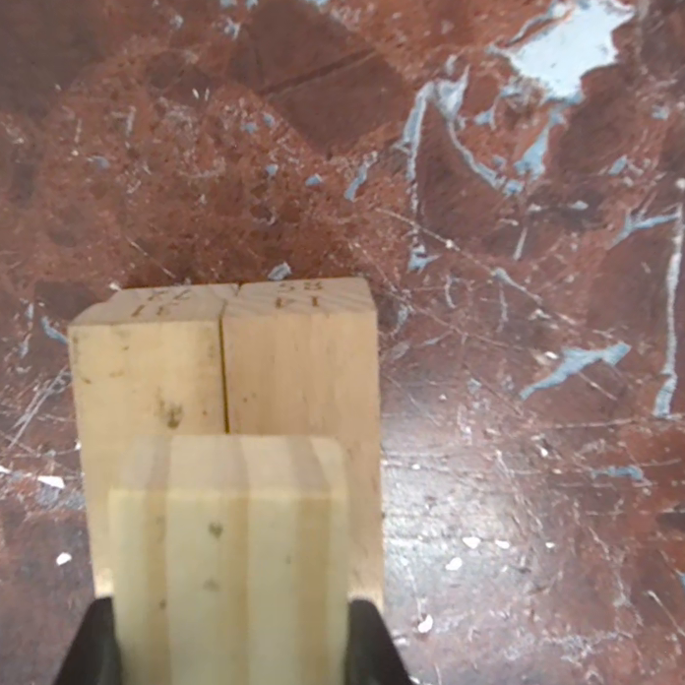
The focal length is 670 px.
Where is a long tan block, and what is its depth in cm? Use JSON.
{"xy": [144, 340], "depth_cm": 10.7}
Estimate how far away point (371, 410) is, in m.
0.106
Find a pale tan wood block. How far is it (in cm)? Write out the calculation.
Location: (229, 521)
Endpoints: (120, 647), (344, 647)
Size in the image = 344 − 120 = 224 px
Actual size ≈ 2.7 cm
Depth = focal length × actual size ÷ size in the image = 670 × 2.7 ÷ 224 = 8.1 cm
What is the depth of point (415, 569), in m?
0.142
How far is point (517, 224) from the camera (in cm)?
12.8
